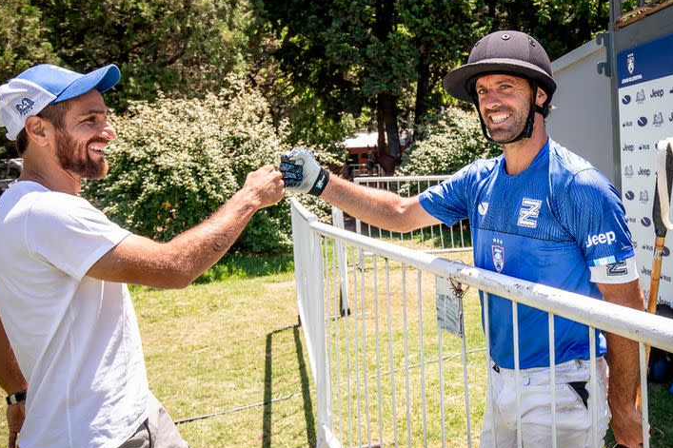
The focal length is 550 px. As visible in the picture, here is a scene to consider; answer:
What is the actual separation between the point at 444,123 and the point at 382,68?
417cm

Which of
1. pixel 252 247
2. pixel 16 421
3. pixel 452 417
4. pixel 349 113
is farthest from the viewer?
pixel 349 113

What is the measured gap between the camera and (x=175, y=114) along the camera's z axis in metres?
12.3

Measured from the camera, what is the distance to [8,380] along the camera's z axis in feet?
7.97

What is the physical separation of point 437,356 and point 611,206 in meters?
3.97

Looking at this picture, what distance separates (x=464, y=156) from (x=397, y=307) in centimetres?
867

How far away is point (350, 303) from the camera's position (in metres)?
7.95

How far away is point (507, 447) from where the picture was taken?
2174 mm

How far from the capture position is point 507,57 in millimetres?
2133

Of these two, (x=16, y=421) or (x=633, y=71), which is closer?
(x=16, y=421)

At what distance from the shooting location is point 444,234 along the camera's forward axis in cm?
1240

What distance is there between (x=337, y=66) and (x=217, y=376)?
16.6m

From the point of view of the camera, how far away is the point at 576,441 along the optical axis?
1.97 metres

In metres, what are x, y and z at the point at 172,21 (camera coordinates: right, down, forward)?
(-4.82, -5.96, 16.36)

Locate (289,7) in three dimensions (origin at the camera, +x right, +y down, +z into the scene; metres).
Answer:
(-1.65, -7.66, 19.61)

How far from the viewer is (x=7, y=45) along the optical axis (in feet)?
41.8

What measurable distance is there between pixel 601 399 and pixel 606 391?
0.12 m

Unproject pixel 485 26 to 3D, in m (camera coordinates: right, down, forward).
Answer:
(5.15, -6.82, 19.09)

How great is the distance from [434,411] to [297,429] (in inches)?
42.4

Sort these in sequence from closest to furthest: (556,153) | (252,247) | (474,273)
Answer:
(474,273) < (556,153) < (252,247)

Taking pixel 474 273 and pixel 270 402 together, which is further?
pixel 270 402

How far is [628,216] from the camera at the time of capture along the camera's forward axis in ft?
17.5

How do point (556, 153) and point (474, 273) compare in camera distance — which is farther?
point (556, 153)
